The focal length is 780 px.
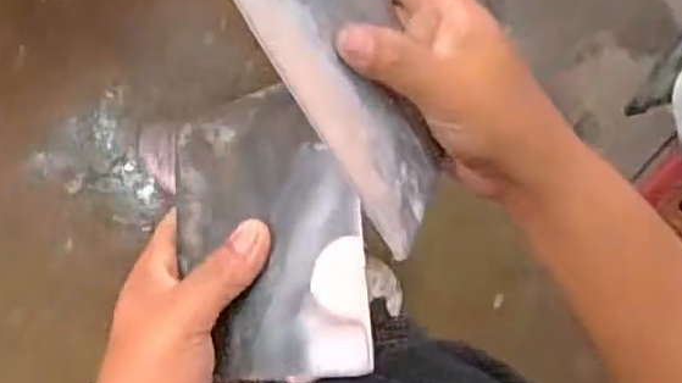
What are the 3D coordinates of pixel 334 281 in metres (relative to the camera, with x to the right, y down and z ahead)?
(-0.003, 0.038, 0.328)

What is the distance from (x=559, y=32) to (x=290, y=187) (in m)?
1.296

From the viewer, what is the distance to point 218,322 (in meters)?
0.351

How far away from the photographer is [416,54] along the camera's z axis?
1.200 ft

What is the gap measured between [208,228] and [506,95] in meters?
0.156

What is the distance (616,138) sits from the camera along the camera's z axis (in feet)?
5.057

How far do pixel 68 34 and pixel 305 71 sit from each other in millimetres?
1324

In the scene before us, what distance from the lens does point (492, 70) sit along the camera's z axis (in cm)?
37.0

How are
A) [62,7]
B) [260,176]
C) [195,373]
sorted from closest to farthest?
[195,373], [260,176], [62,7]

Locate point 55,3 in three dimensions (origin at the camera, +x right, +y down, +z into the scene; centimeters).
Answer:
(-56.5, -37.3, 150.2)

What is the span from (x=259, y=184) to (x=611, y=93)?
1.310 metres

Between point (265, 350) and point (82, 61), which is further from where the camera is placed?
point (82, 61)

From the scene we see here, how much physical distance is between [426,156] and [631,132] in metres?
1.250

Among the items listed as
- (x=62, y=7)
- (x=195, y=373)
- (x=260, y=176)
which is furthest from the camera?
(x=62, y=7)

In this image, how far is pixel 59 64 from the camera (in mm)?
1528

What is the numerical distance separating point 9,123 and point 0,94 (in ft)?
0.204

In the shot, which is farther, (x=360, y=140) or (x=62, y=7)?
(x=62, y=7)

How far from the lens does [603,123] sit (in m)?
1.548

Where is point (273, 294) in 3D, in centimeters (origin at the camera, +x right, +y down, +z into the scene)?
(-3.0, 4.6, 34.7)

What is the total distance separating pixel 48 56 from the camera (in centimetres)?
152.3

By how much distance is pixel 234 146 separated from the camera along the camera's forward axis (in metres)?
0.380

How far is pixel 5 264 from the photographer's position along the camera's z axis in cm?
161.4

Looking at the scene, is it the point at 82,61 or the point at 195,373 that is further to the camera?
the point at 82,61
